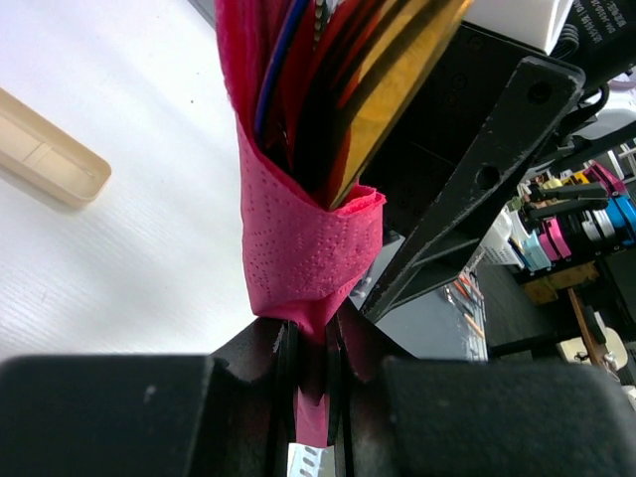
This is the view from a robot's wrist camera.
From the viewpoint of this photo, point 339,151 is 7.8 centimetres away.
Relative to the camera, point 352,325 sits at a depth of 9.7 centimetres.
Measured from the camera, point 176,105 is 46.4 centimetres away.
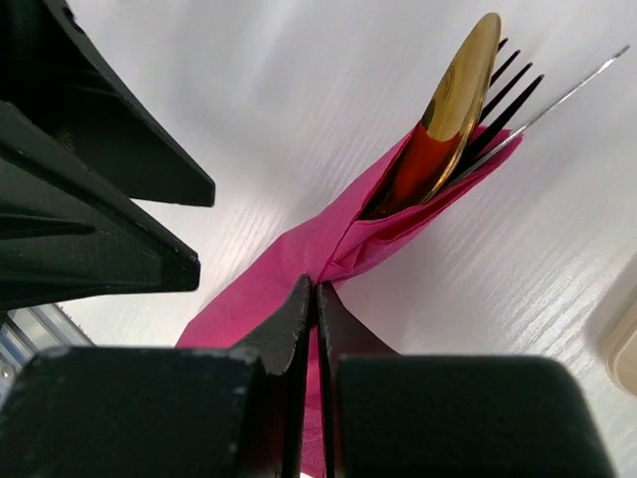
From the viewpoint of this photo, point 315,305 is 12.0 centimetres away.
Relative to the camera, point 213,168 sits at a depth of 23.0 centimetres.
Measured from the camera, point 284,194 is 21.4 centimetres away.
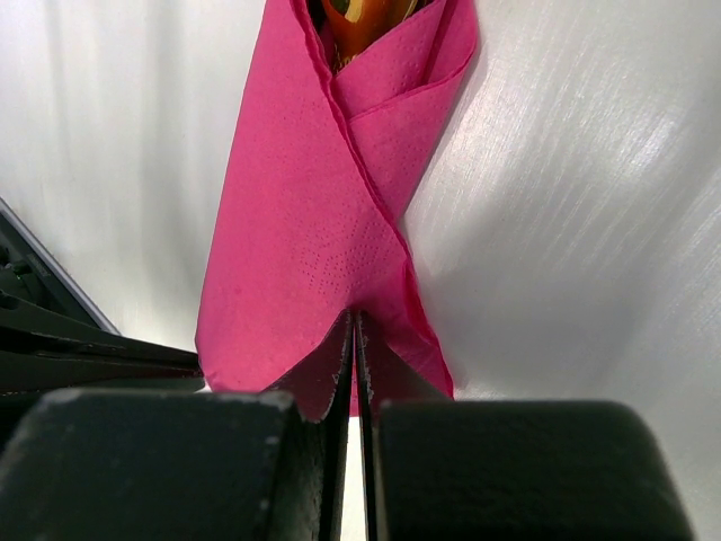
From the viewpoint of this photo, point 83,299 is 31.6 centimetres away.
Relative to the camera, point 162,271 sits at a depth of 23.2 centimetres.
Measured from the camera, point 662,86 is 8.5 centimetres away.
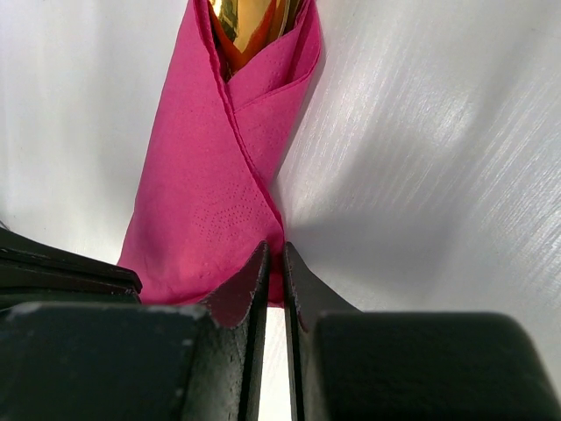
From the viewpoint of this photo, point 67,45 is 19.7 centimetres away.
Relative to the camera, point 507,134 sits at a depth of 9.9 centimetres.
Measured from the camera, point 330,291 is 9.2 centimetres away.
